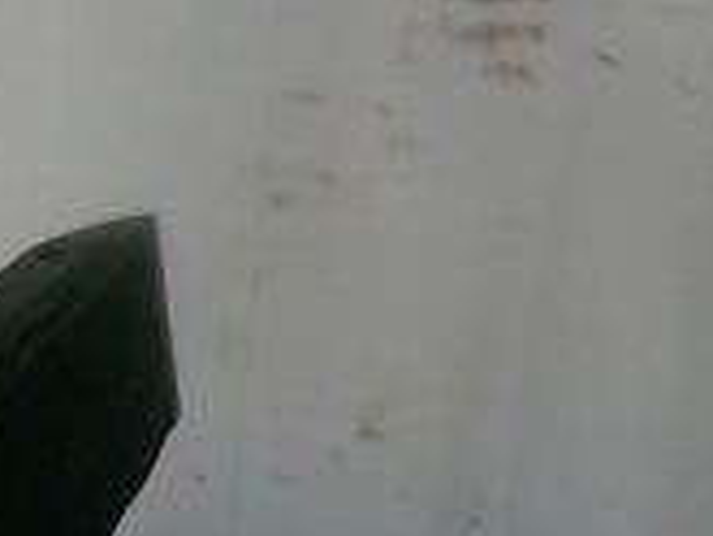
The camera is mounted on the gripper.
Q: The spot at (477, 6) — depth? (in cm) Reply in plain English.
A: 25.6 centimeters, roughly.
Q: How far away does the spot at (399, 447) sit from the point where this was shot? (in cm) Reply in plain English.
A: Approximately 29.4 centimeters.
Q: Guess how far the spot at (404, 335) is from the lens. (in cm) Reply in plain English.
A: 28.4 centimeters or so.
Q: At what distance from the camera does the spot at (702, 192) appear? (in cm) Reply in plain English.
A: Looks like 25.5 centimeters.
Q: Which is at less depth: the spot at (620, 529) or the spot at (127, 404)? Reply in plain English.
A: Looks like the spot at (127, 404).
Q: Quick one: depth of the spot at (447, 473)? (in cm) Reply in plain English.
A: Estimated at 29.2 centimeters.
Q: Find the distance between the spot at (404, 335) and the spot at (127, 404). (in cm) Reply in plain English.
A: Looks like 19.8 centimeters.
